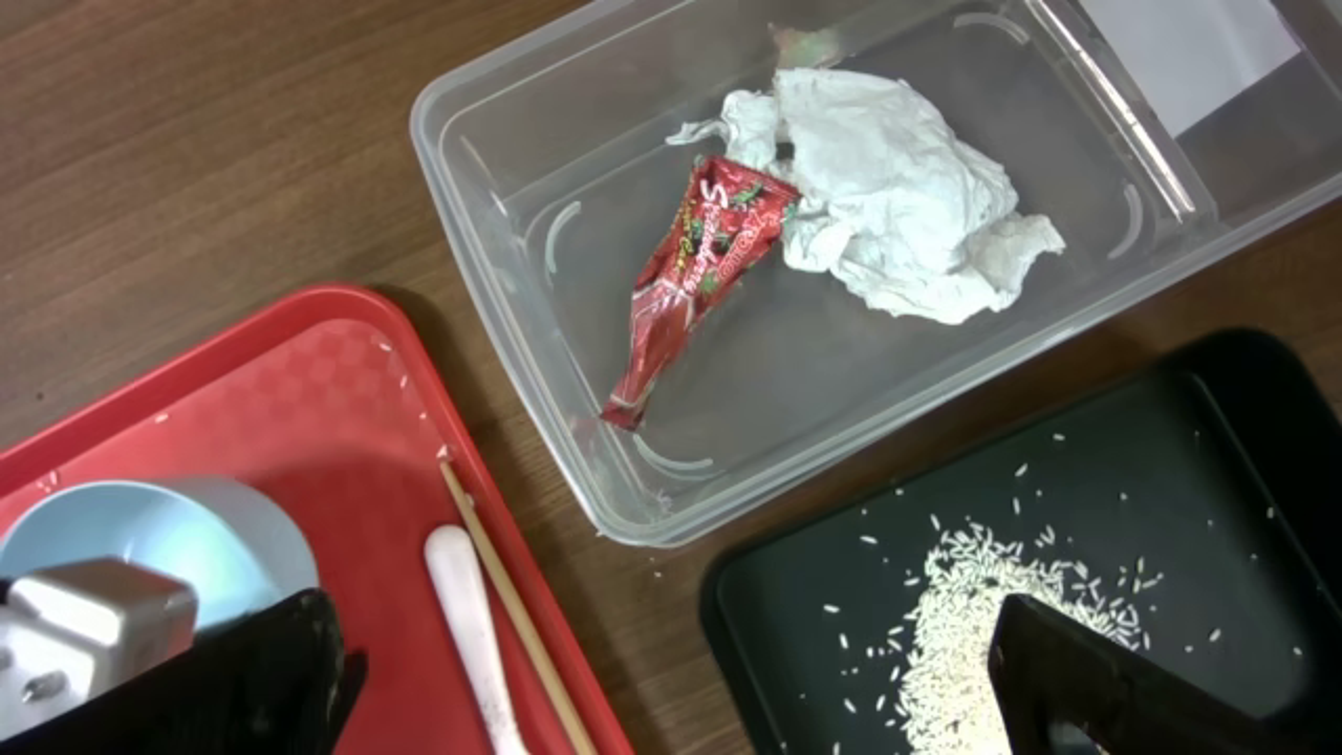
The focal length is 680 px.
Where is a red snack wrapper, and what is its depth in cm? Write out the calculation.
Location: (739, 202)
Endpoints: (622, 426), (752, 170)
Apparent span = √((752 − 622)² + (426 − 170)²) = 287 px
Real span ≈ 13.3 cm
Distance = focal length × real span ÷ apparent span = 680 × 13.3 ÷ 287 = 31.5 cm
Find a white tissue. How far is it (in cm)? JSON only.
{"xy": [906, 223], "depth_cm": 27.4}
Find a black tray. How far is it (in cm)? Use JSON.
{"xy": [1200, 447], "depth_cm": 31.1}
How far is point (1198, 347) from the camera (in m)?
0.32
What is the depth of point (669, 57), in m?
0.29
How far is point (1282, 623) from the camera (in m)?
0.30
